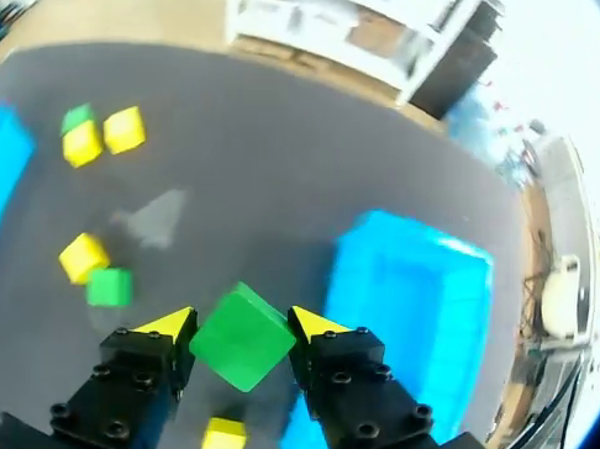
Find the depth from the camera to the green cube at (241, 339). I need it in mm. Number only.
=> 93
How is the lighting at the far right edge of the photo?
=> It is very bright and washed out toward the upper right.
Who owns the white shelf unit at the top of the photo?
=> The photo can't tell that.
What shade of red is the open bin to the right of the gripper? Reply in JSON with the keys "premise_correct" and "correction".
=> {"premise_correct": false, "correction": "The bin is bright blue, not red."}
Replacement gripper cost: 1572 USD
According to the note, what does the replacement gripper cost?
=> 1572 USD
